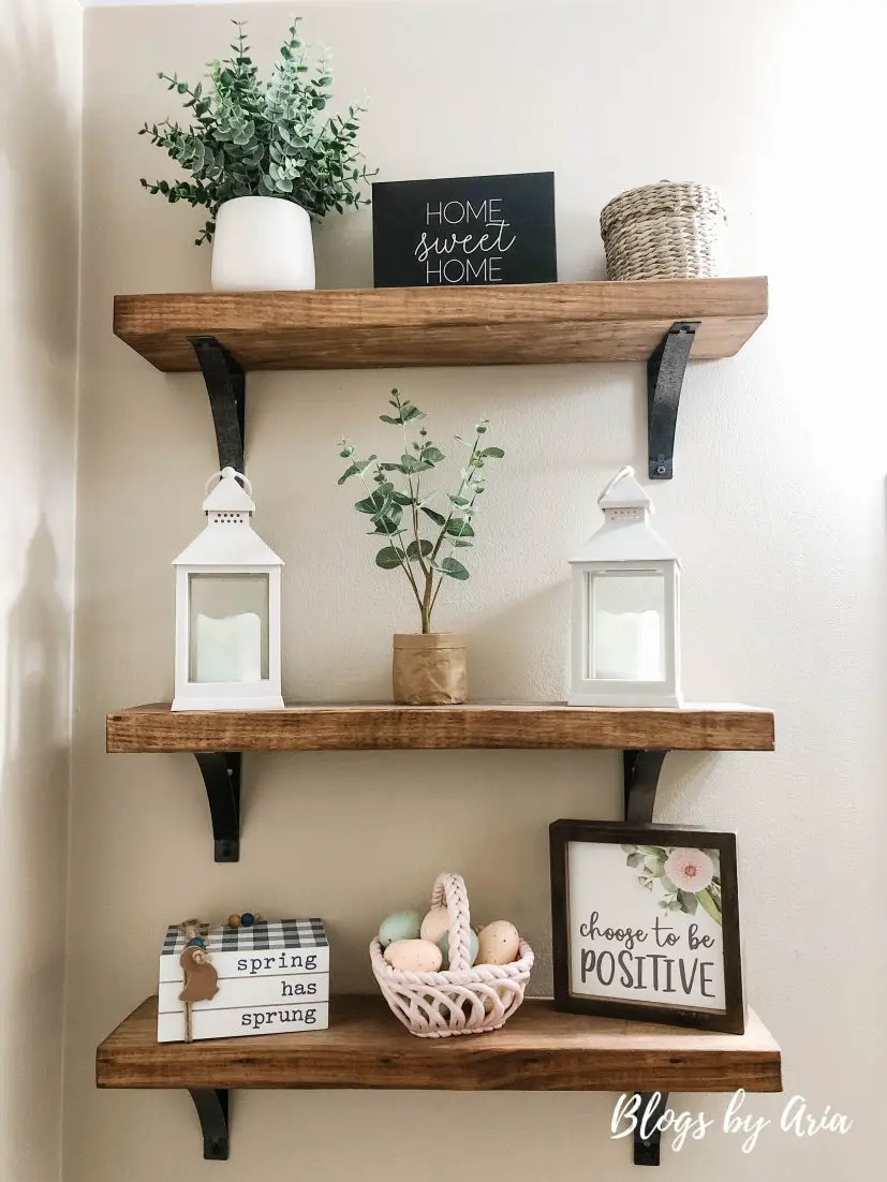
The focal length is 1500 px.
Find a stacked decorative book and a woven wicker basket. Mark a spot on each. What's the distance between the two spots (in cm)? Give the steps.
Stacked decorative book: at (246, 981), depth ≈ 147.5 cm
Woven wicker basket: at (454, 985), depth ≈ 142.7 cm
Difference in the image plane ≈ 20.4 cm
Depth difference = 147.5 - 142.7 = 4.8 cm
Straight-line distance = √(difference in the image plane² + depth difference²) = √(20.4² + 4.8²) = 21.0 cm
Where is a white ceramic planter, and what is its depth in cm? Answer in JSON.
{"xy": [263, 246], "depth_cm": 151.1}
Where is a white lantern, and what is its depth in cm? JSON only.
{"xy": [227, 610], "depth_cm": 150.0}
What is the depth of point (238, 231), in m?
1.514
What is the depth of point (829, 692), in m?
1.602
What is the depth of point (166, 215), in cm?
166.1
